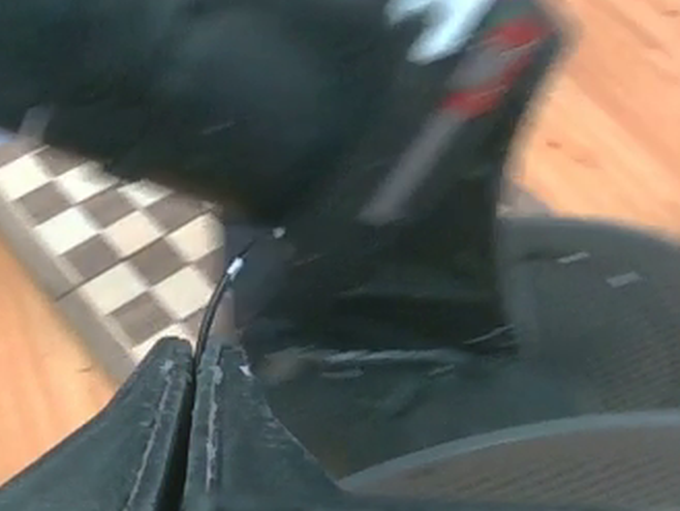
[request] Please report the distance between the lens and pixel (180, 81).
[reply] It's 16.6 cm away.
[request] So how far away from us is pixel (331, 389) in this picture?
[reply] About 23.3 cm.
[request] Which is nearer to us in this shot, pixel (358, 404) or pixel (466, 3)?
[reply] It looks like pixel (466, 3) is nearer.
